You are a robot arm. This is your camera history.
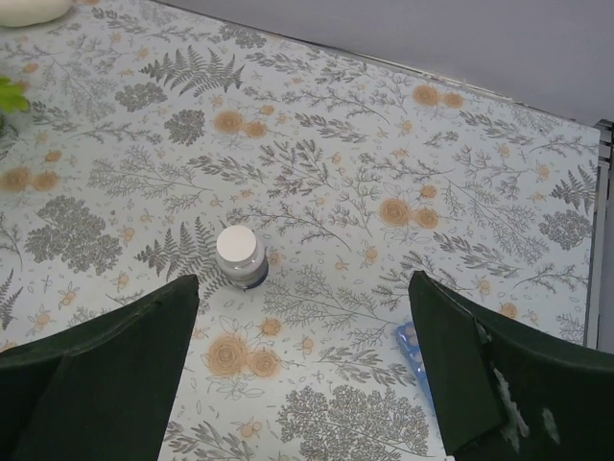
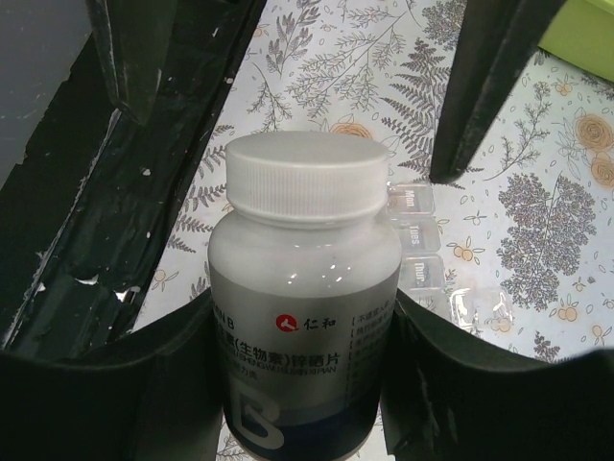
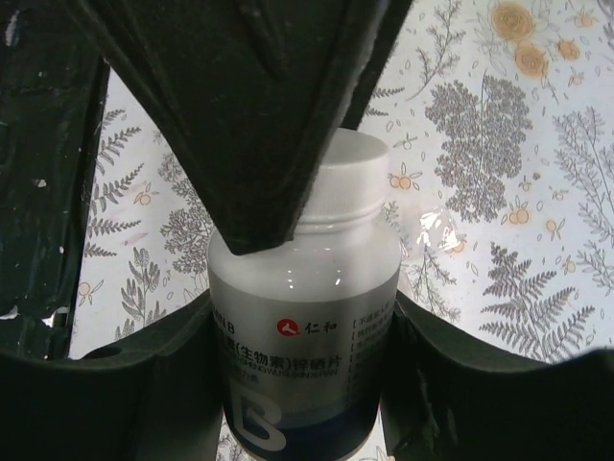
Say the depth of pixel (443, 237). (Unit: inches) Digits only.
11.1
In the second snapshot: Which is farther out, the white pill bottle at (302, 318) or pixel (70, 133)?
pixel (70, 133)
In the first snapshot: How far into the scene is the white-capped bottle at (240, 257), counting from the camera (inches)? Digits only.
14.2
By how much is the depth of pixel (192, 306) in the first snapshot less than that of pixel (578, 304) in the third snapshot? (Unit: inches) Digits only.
5.4
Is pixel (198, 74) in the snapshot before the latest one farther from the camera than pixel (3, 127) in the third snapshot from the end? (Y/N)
N
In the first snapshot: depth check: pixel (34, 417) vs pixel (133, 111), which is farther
pixel (133, 111)
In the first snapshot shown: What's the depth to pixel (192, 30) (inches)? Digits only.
23.5
